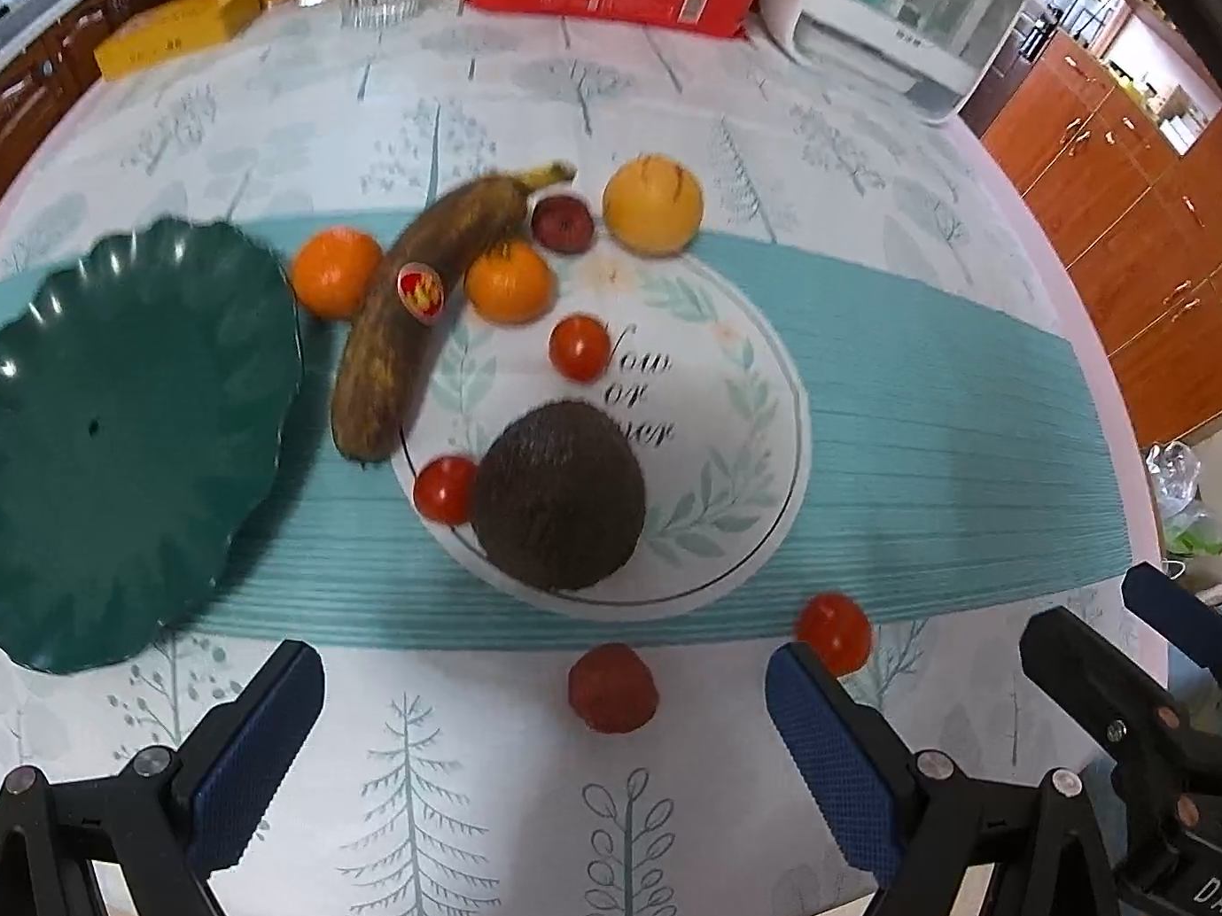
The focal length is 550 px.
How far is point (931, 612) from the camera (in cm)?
22.6
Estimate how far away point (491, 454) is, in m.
0.18
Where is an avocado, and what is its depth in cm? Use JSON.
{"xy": [561, 498], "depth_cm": 16.8}
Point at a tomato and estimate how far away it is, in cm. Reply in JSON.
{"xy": [832, 632], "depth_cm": 19.2}
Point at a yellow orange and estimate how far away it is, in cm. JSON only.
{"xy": [652, 203], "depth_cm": 23.3}
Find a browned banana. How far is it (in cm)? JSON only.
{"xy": [417, 303], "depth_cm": 20.9}
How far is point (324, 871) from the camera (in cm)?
16.6
